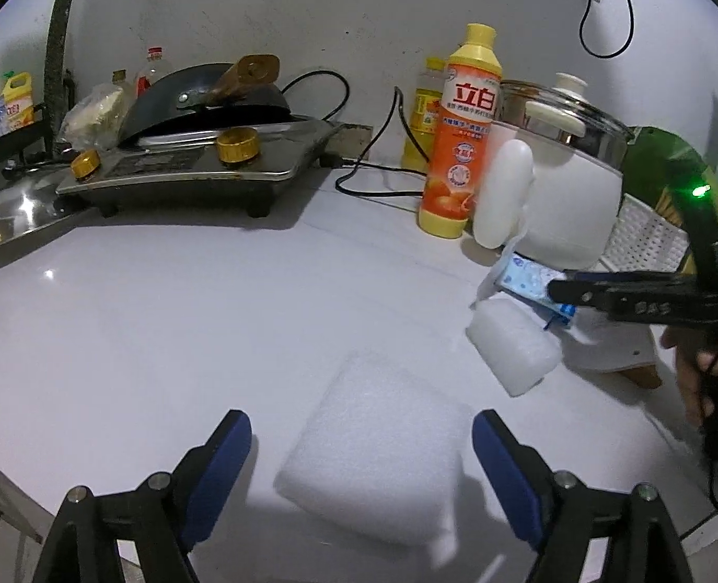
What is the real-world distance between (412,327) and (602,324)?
0.572ft

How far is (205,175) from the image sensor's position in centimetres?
25.5

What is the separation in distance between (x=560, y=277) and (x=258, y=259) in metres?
0.258

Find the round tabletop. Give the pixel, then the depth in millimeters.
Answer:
(156,326), 176 millimeters

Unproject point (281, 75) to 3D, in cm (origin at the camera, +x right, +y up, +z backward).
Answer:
(-15.9, 46.0, -55.1)

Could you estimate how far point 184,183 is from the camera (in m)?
0.262

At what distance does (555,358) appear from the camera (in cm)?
15.9

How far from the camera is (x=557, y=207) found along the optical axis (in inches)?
10.06

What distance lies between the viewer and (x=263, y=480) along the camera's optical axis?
0.111m

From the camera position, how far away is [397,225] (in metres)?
0.343

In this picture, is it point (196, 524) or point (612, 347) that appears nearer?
point (196, 524)

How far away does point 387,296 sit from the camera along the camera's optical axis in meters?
0.230

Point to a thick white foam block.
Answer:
(375, 456)

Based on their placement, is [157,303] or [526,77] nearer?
[157,303]

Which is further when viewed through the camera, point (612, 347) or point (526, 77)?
point (526, 77)

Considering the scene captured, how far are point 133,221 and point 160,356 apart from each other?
24.9 cm

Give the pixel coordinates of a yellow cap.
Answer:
[479,35]

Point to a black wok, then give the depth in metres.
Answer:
(203,101), 0.326 metres

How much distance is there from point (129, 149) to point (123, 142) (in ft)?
0.216

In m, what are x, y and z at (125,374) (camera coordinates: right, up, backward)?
(-0.132, -0.043, -0.142)

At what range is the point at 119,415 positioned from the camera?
4.73 inches
